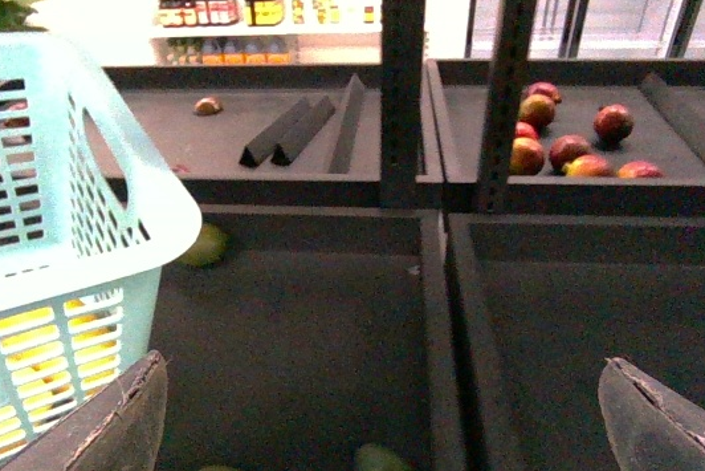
- Measure the gap from the fingertips to the basket near column 35, row 195. In millimetres, please. Roughly is fine. Answer in JSON.
- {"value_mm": 445}
